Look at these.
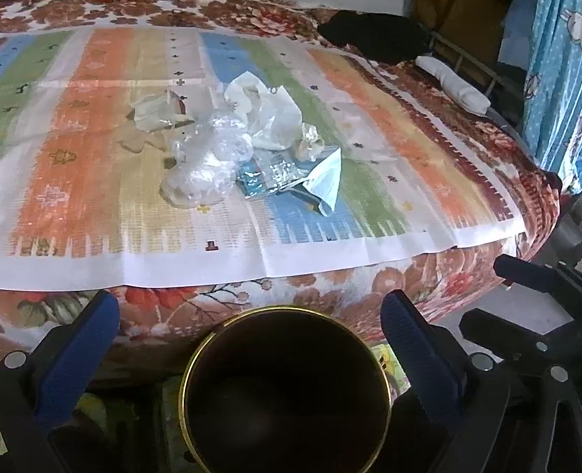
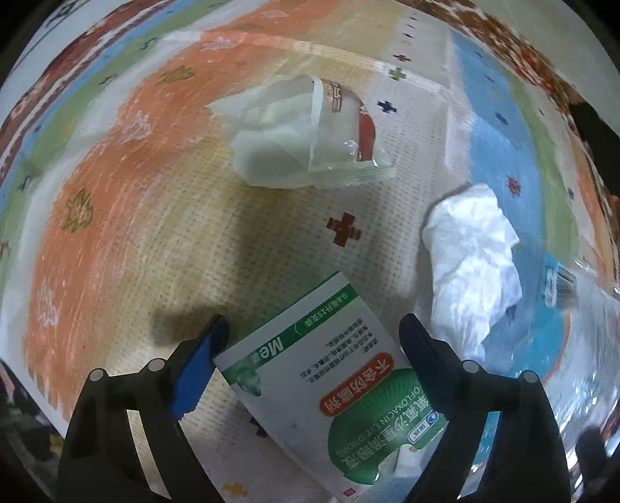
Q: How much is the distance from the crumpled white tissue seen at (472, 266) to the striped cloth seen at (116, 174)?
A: roughly 24.4 cm
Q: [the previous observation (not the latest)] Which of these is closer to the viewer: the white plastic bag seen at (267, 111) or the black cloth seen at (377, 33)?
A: Going with the white plastic bag.
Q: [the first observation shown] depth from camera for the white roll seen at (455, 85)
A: That's 103.9 cm.
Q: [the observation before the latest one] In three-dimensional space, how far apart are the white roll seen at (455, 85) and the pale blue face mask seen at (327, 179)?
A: My estimate is 99.3 cm.
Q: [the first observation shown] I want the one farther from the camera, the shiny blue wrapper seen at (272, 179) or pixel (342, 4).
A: It's pixel (342, 4).
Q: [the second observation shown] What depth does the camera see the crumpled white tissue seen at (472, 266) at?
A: Its depth is about 11.2 cm.
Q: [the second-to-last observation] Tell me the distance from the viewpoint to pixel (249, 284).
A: Close to 34.8 cm.
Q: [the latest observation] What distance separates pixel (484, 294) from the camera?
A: It's about 11.4 cm away.
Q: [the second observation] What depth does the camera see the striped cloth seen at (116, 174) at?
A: Estimated at 12.2 cm.
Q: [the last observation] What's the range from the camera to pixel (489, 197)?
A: 12.9 cm, roughly.
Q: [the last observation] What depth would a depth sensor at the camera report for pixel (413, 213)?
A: Looks like 13.8 cm.
